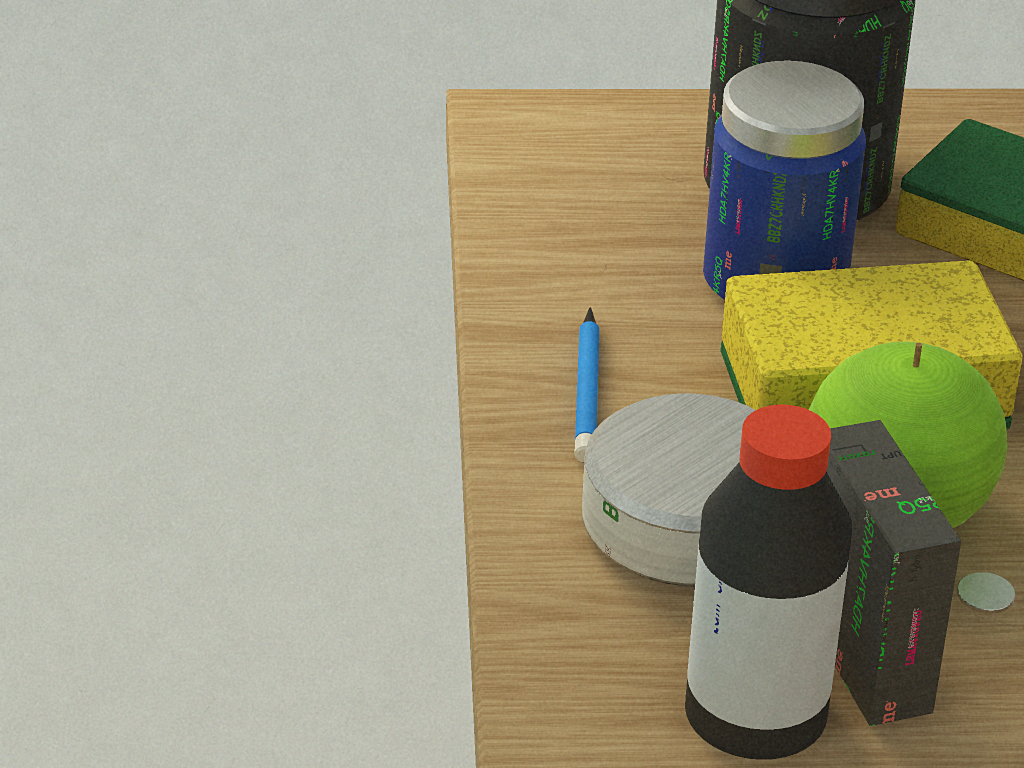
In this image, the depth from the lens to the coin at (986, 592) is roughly 105.1cm.
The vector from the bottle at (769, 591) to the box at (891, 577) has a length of 4.8cm.
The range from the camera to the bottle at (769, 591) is 93.0cm.
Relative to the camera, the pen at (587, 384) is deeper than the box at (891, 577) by 19.0cm.
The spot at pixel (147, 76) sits 297.5cm from the camera.
